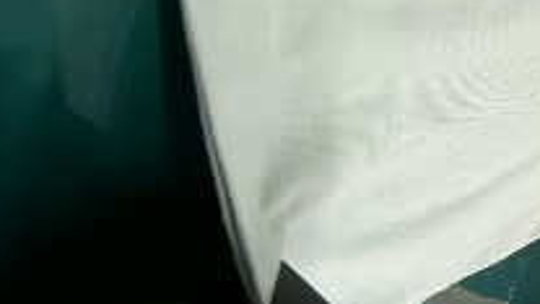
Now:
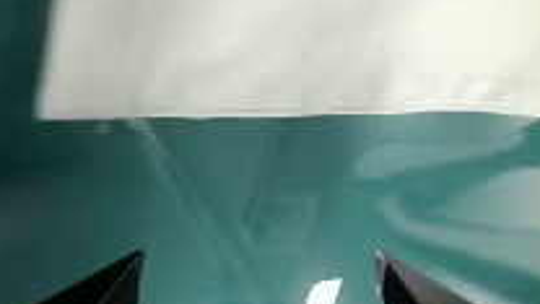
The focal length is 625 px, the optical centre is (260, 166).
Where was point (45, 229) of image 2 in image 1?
out of view
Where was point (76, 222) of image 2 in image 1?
out of view
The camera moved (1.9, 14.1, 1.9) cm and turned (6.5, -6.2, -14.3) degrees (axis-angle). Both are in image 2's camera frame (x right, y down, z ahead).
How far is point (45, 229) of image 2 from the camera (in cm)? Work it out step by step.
Same point in image 1: out of view, so can't triangulate
Depth: about 19.9 cm
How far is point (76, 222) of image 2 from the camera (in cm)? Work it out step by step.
Same point in image 1: out of view, so can't triangulate
Depth: about 20.2 cm
